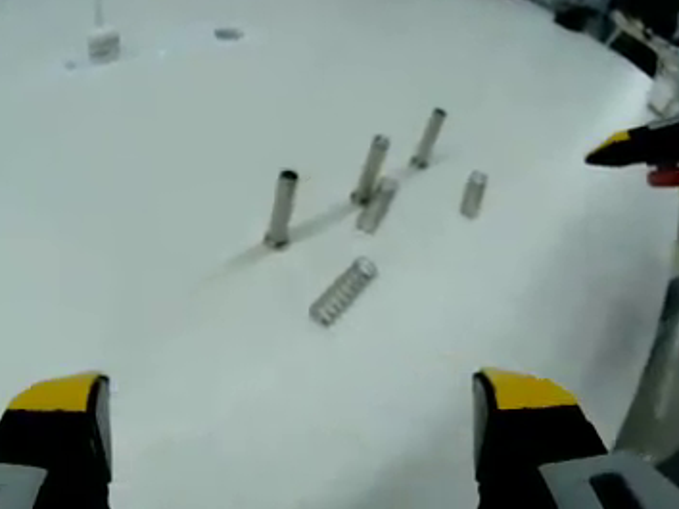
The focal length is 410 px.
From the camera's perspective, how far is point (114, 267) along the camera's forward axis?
22.2cm

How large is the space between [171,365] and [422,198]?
23.1 centimetres

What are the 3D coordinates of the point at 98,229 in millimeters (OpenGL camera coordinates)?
(-157, 12, -235)

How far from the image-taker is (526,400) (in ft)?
0.323

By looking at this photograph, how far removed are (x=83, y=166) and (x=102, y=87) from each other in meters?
0.126

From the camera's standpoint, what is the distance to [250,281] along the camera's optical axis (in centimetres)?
24.4

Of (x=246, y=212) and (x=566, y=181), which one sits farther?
(x=566, y=181)

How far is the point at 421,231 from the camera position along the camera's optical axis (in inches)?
12.10

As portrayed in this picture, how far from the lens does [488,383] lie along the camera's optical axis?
0.107m

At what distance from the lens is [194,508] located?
0.511 ft

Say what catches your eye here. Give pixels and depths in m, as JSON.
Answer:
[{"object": "pins", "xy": [284, 210], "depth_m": 0.239}, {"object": "spring", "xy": [342, 287], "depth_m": 0.252}]

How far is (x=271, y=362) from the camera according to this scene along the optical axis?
0.215 m

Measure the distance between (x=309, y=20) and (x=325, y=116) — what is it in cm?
28.8

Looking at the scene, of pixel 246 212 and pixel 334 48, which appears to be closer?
pixel 246 212

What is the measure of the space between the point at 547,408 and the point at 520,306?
205 millimetres

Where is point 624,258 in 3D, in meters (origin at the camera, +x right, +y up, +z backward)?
(0.301, -0.018, -0.354)

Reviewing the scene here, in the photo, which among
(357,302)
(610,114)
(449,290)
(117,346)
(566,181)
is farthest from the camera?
(610,114)

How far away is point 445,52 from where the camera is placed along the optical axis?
59.1cm
